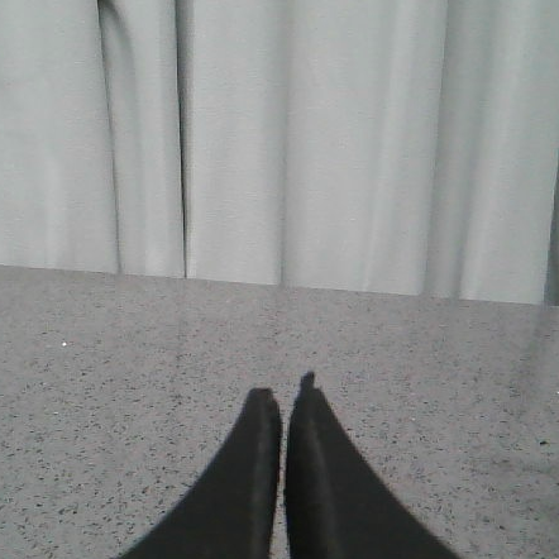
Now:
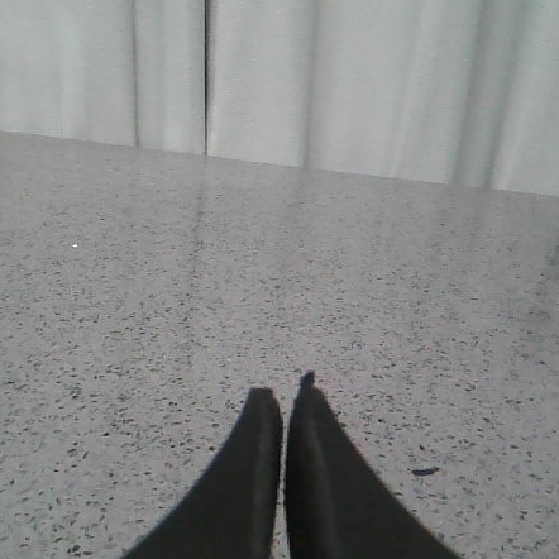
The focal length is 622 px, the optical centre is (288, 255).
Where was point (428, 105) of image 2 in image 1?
[394, 225]
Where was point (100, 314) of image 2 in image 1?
[79, 500]
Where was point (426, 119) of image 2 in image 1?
[394, 237]
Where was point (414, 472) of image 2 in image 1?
out of view
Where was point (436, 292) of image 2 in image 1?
[404, 442]
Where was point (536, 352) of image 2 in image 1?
[497, 514]
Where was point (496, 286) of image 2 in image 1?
[461, 429]
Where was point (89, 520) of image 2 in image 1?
out of view
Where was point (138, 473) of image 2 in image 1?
out of view
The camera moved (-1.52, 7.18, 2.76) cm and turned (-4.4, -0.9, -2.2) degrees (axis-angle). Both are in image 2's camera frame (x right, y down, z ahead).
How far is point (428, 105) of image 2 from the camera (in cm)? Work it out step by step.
Match in image 1: (394, 225)
Lens distortion: small
Without the rotation = (394, 225) rotated by (4.4, 0.9, 2.2) degrees = (407, 181)
Shift in y = 181 - 105 = 76 px
Pixels from centre = 181 - 255 = -74 px
Depth = (focal length · move down - pixels from centre · move ahead) / shift = (622 · 7.18 - (-74) · 2.76) / 76 = (4465.96 - (-204.24)) / 76 = 4670.2 / 76 = 61.4 cm
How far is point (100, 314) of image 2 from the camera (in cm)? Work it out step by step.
Match in image 1: (79, 500)
Lens distortion: small
Without the rotation = (79, 500) rotated by (4.4, 0.9, 2.2) degrees = (87, 438)
Shift in y = 438 - 314 = 124 px
Pixels from centre = 438 - 255 = 183 px
Depth = (focal length · move down - pixels from centre · move ahead) / shift = (622 · 7.18 - 183 · 2.76) / 124 = (4465.96 - 505.08) / 124 = 3960.88 / 124 = 31.9 cm
